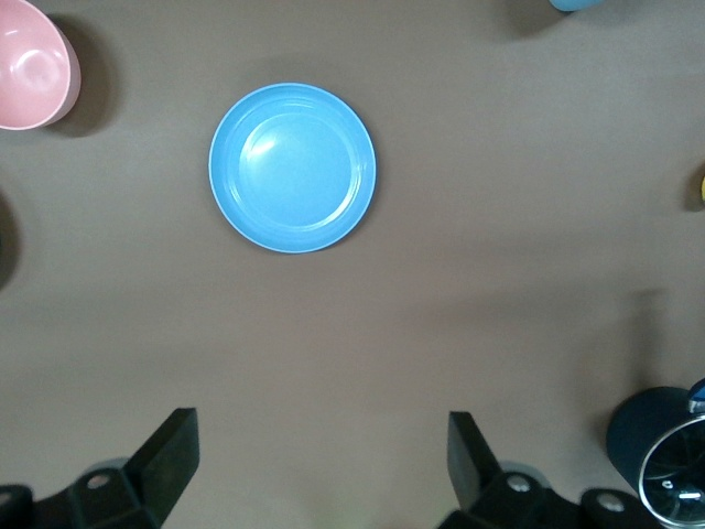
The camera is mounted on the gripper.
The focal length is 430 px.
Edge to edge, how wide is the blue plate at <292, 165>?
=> 200 millimeters
